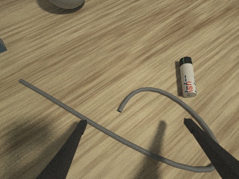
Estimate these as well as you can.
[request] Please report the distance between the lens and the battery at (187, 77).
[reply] 16.2 cm or so.
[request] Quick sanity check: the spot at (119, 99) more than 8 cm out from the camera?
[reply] yes
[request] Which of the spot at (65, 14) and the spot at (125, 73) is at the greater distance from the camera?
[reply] The more distant is the spot at (65, 14).
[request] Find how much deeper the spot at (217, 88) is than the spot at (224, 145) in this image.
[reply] Approximately 2.9 cm.
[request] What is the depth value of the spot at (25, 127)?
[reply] Estimated at 14.8 cm.
